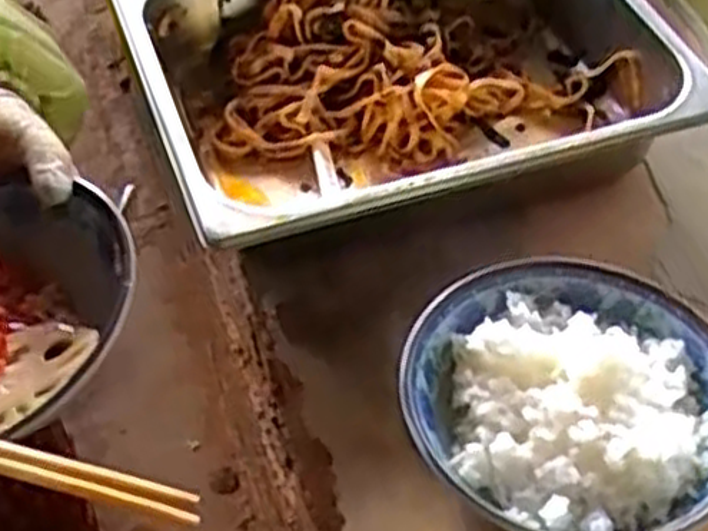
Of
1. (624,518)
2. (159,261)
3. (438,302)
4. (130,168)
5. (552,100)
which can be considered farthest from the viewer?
(130,168)

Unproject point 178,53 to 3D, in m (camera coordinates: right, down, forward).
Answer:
(-0.122, -0.147, 0.711)

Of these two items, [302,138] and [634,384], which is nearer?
[634,384]

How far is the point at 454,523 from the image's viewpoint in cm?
49.1

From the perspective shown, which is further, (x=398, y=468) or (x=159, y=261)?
(x=159, y=261)

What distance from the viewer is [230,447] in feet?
5.032

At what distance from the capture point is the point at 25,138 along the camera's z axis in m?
0.502

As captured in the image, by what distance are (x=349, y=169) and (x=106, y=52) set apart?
1509 mm

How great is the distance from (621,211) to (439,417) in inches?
8.29

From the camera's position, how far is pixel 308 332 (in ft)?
1.905

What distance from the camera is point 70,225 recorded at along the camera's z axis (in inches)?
20.10

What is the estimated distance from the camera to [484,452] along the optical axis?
0.488 meters

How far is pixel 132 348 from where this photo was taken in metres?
1.619

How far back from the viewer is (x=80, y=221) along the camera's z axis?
0.508 m

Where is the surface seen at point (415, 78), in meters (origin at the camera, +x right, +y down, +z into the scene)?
(0.040, -0.122, 0.673)

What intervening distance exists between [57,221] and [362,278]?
0.185 meters

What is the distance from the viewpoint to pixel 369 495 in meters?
0.512

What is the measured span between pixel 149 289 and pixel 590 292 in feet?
4.120

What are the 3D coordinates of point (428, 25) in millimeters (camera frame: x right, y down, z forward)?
(52, -168, 726)

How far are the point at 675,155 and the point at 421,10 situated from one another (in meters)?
0.203

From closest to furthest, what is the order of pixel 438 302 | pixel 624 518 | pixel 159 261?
pixel 624 518, pixel 438 302, pixel 159 261

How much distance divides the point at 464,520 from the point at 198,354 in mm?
1209

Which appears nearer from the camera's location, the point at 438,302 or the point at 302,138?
the point at 438,302
